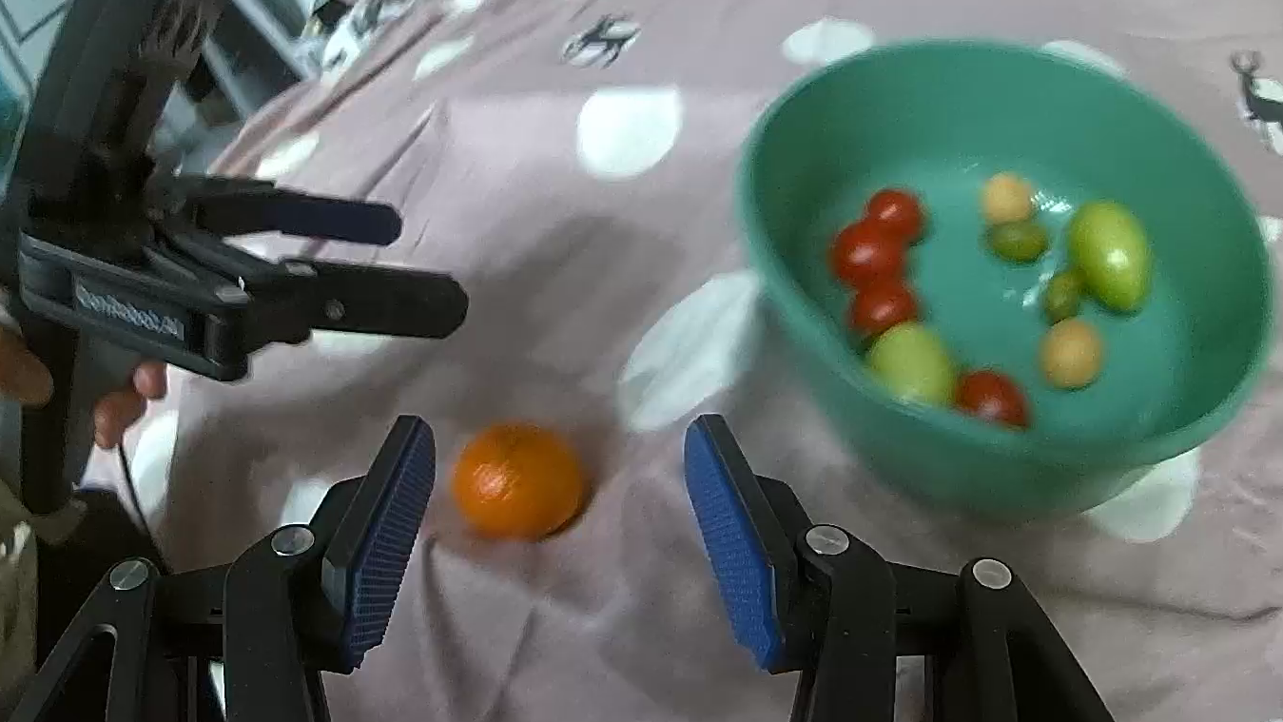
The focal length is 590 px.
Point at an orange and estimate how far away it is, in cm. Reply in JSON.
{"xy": [520, 478], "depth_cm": 17.7}
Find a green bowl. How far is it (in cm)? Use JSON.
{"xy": [994, 463], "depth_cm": 9.9}
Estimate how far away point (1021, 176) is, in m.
0.212
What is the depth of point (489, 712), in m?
0.142
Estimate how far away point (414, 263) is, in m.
0.350
